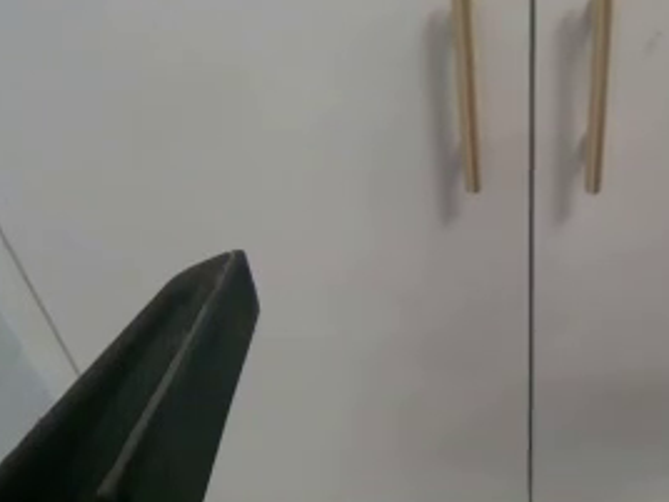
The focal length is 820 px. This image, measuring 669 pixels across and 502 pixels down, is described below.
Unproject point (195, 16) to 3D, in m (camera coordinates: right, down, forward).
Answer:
(-0.079, -0.138, 0.513)

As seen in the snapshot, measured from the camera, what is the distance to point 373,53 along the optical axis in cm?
50.8

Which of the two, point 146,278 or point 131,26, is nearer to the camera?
point 131,26

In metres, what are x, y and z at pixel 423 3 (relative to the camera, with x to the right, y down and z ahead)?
(0.052, -0.144, 0.481)

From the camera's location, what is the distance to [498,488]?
0.79 metres

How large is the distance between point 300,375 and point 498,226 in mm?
234

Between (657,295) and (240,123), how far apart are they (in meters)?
0.33

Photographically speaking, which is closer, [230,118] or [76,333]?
[230,118]

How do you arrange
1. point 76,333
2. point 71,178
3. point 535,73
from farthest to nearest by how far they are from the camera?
point 76,333 → point 71,178 → point 535,73

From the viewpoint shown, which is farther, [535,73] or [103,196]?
[103,196]

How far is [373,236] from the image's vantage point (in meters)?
0.60

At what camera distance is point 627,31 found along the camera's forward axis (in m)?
0.47

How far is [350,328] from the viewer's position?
2.178 ft

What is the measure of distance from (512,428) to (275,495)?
0.866ft

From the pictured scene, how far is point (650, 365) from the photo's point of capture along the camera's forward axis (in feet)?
2.12

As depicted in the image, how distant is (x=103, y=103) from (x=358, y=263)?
0.657ft

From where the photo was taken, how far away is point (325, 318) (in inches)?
26.04

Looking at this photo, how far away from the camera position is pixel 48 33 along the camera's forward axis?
538 millimetres

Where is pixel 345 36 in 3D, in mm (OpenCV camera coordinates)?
(8, -128, 503)

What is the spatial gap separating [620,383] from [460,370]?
0.458ft

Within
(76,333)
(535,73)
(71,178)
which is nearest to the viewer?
(535,73)

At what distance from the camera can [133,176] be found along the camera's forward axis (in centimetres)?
59.7
